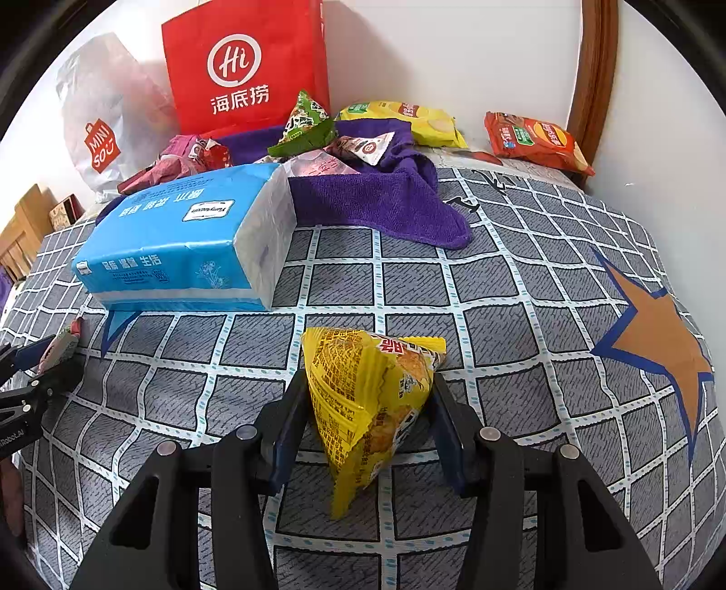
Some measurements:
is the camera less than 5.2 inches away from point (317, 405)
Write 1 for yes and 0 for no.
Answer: 1
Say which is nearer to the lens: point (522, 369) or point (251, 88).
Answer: point (522, 369)
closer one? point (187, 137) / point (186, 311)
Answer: point (186, 311)
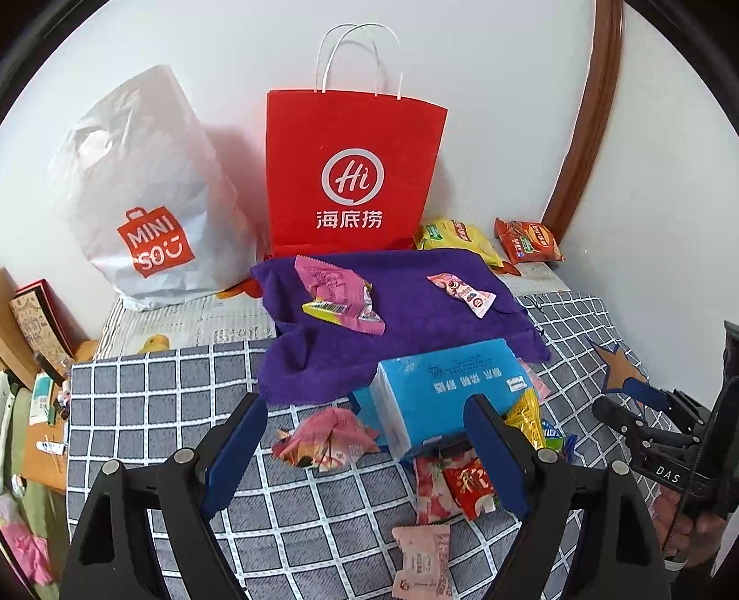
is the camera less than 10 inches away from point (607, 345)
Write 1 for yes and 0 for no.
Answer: 0
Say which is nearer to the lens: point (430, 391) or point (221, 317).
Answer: point (430, 391)
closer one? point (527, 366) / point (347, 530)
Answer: point (347, 530)
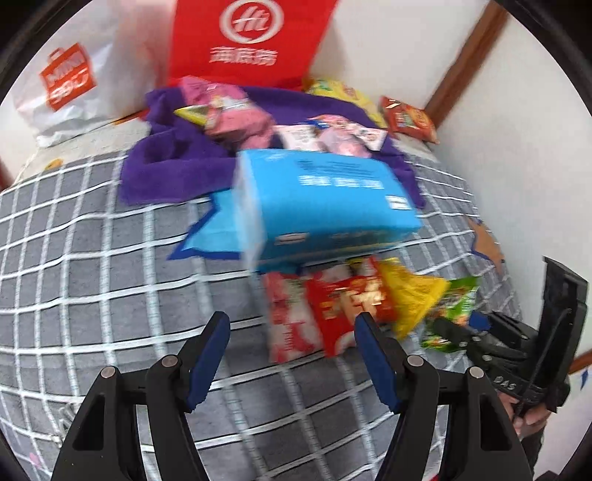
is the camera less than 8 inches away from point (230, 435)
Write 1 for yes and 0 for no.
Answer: 1
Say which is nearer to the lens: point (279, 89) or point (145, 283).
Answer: point (145, 283)
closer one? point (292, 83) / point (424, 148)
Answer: point (292, 83)
